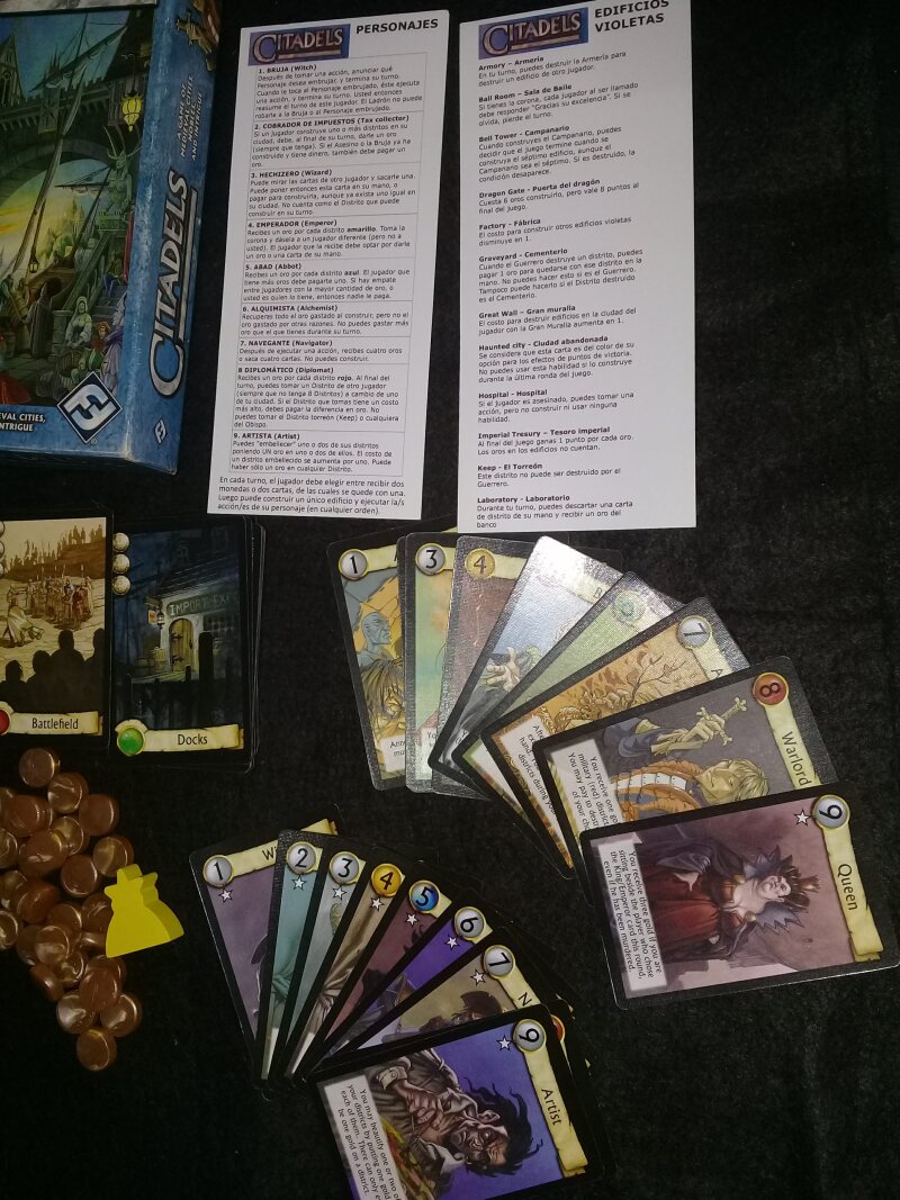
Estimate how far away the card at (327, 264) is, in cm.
38.9
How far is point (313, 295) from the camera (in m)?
0.389
